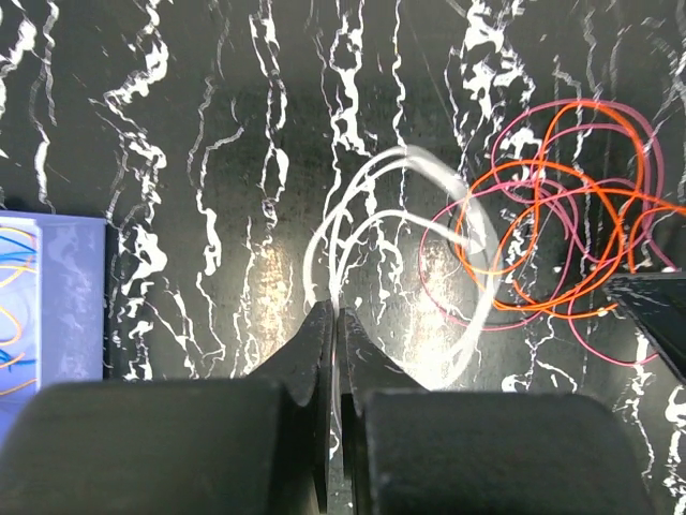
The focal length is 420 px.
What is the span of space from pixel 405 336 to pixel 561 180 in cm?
16.7

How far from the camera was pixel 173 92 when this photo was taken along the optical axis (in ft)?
1.061

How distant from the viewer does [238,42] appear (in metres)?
0.316

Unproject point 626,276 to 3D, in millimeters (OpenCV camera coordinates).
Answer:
(172, 9, 252)

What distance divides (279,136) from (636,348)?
323 millimetres

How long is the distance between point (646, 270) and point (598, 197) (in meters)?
0.068

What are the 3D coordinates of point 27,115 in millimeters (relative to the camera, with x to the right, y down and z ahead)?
(-255, -118, 333)

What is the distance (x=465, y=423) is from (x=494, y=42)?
1.096 feet

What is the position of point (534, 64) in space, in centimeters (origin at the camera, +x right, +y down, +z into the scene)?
(14.0, -14.5, 30.5)

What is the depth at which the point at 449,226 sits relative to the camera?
0.322 metres

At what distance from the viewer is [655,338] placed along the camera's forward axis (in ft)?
0.766

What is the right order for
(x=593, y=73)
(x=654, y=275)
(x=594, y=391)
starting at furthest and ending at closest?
(x=594, y=391)
(x=593, y=73)
(x=654, y=275)

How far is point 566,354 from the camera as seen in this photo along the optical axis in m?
0.327

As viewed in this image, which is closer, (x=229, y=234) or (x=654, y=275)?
(x=654, y=275)

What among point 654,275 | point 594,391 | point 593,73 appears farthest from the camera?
point 594,391

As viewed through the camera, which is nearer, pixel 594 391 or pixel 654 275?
pixel 654 275

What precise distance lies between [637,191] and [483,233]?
116 millimetres

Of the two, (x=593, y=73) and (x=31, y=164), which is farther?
(x=31, y=164)

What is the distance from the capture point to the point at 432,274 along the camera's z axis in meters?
0.327

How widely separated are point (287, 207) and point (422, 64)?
148mm

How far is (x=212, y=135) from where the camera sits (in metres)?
0.325

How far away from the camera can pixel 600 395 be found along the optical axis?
32.9cm

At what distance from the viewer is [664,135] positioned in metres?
0.304
